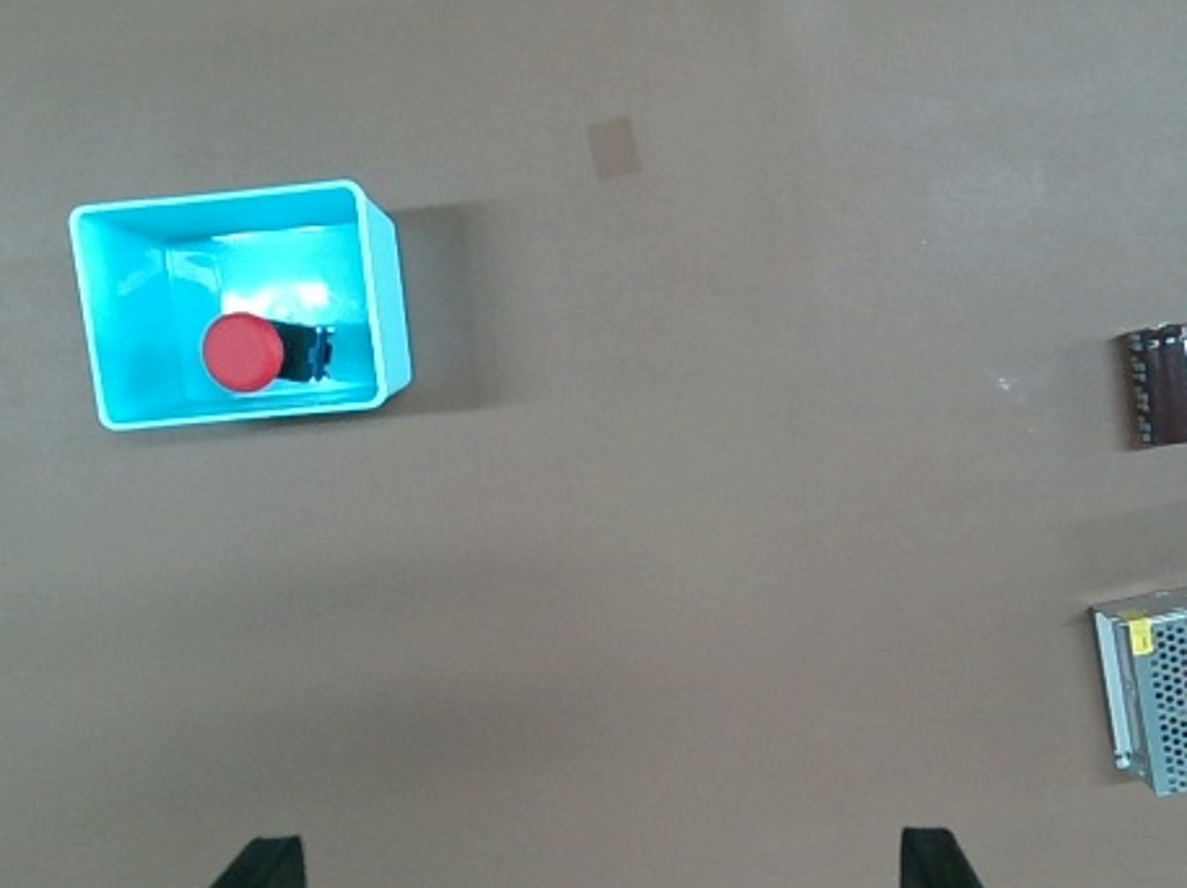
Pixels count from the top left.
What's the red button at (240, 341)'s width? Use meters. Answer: That'd be about 0.037m.
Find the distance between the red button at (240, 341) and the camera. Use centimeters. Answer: Depth: 47.6cm.
